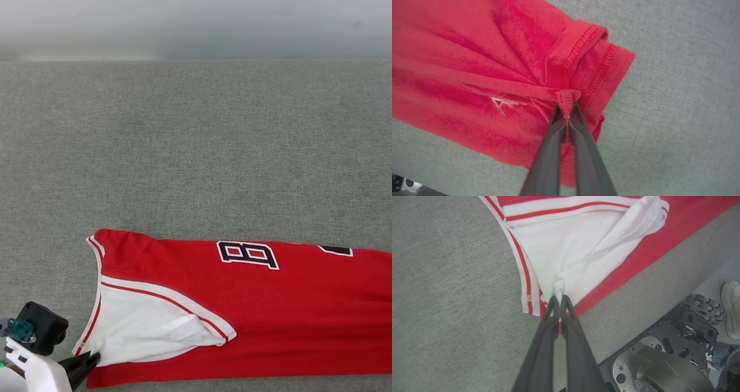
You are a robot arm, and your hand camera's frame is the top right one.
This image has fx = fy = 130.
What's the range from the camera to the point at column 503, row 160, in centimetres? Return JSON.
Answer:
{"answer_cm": 11.3}
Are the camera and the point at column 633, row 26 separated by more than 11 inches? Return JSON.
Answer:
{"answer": false}
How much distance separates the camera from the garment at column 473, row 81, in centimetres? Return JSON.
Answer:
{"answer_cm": 9.9}
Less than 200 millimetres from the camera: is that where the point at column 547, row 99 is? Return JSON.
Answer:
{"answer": true}
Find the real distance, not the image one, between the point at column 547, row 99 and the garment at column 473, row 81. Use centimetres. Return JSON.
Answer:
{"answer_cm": 5.7}
